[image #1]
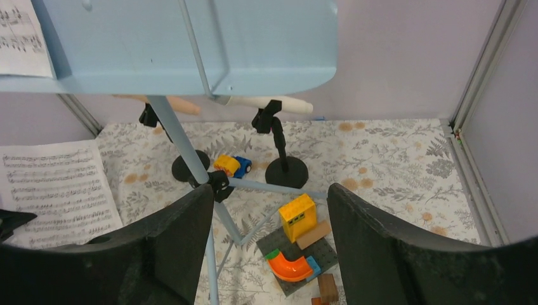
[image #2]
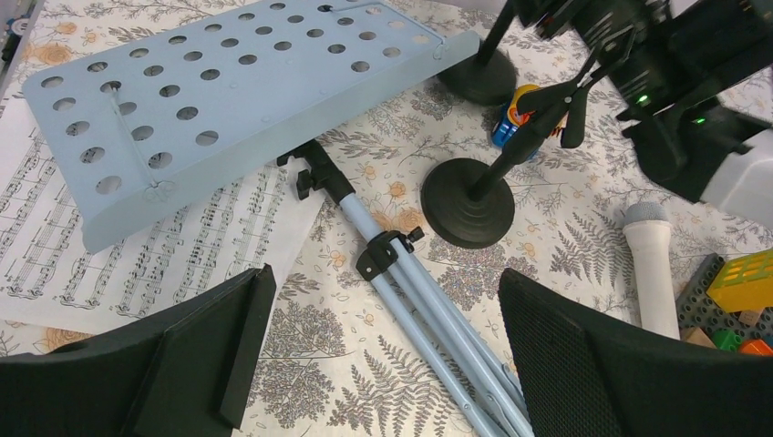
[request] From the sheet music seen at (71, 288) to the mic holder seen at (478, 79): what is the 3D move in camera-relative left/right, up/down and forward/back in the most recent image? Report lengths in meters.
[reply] Right 0.386 m / up 0.234 m / forward 0.145 m.
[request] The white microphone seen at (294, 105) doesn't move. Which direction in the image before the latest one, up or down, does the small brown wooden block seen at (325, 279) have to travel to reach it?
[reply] Up.
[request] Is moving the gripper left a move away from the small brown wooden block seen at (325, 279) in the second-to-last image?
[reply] Yes.
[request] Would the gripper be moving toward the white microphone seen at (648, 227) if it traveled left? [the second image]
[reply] No.
